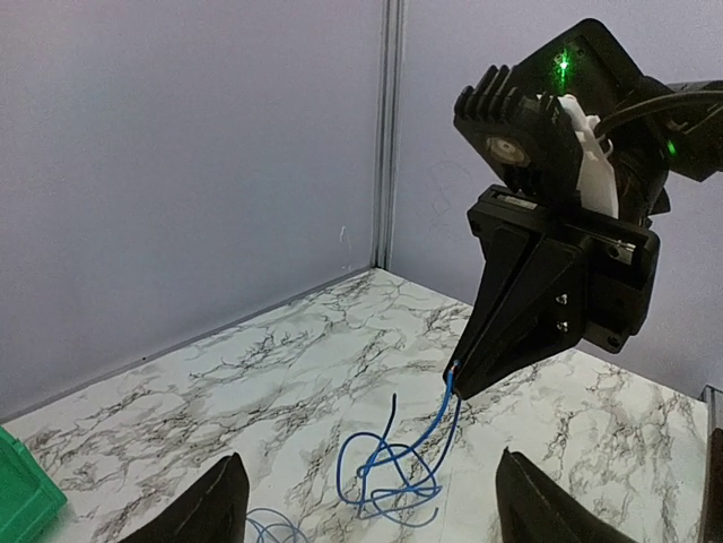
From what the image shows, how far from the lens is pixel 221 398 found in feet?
1.470

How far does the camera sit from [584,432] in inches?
15.68

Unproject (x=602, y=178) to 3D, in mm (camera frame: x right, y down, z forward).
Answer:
(105, -45, 144)

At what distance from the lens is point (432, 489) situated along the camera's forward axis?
341 millimetres

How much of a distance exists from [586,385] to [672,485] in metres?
0.202

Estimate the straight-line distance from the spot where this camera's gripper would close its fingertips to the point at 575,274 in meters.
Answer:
0.118

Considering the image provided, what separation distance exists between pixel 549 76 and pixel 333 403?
1.347 ft

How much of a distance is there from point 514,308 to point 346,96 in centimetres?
62.4

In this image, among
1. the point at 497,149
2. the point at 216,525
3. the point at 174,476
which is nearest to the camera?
the point at 216,525

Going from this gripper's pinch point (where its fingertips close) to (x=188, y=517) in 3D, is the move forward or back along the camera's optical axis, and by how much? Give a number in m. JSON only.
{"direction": "back", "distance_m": 0.032}

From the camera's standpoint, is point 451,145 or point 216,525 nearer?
point 216,525

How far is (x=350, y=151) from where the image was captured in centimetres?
71.2

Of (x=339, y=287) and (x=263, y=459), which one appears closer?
(x=263, y=459)

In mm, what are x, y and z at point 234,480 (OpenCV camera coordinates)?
(-35, 52, 85)

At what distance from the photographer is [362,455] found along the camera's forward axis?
38.2 centimetres

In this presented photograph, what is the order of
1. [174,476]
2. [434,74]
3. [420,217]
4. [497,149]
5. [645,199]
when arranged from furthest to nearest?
[420,217], [434,74], [174,476], [645,199], [497,149]

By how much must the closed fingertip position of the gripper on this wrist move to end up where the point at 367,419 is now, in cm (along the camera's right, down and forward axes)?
(-0.2, 11.2, 34.0)

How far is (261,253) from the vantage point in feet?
2.100

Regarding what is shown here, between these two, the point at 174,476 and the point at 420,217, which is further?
the point at 420,217

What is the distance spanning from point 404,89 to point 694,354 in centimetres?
73.2

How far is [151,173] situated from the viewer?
452mm

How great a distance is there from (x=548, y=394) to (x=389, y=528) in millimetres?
292

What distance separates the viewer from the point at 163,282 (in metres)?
0.516

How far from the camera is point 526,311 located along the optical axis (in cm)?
15.2

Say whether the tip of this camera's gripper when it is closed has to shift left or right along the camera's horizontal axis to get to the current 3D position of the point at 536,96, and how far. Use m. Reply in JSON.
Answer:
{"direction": "right", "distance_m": 0.053}

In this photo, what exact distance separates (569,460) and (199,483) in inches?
16.74

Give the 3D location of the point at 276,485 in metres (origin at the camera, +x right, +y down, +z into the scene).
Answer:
(-0.093, 0.208, 0.339)
